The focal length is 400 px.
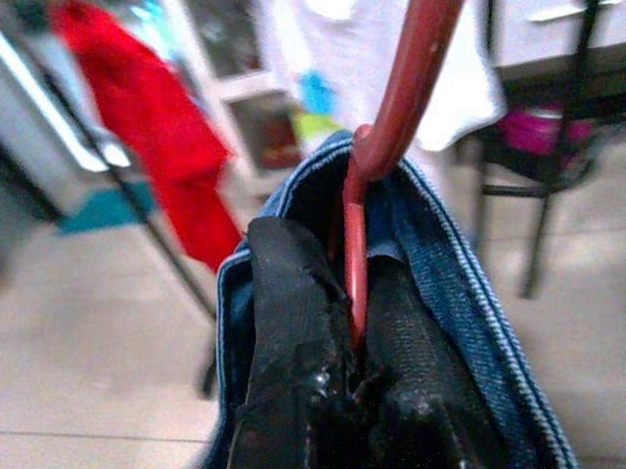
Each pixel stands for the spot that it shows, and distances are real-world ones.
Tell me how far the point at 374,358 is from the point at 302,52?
28.05 inches

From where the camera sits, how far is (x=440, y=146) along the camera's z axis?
1.933 feet

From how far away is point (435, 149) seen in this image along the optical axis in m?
0.60

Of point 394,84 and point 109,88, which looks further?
point 109,88

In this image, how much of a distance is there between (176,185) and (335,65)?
0.33 m

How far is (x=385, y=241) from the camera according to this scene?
0.09 m

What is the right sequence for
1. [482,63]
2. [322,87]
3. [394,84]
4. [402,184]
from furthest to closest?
[322,87] → [482,63] → [402,184] → [394,84]

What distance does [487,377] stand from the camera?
0.230 feet

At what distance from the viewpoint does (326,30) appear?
0.63 meters

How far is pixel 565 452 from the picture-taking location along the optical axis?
0.206 feet

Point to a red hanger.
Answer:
(391, 127)

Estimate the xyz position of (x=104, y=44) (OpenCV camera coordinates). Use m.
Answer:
(-0.282, -0.255, 0.543)

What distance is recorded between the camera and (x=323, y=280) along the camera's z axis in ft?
0.23

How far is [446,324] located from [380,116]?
43 mm

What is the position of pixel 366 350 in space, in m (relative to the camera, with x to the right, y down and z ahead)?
(0.009, 0.019, 0.063)

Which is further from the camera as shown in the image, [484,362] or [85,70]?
[85,70]

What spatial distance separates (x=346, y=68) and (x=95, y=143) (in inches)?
18.61

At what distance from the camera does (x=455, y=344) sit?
0.249ft
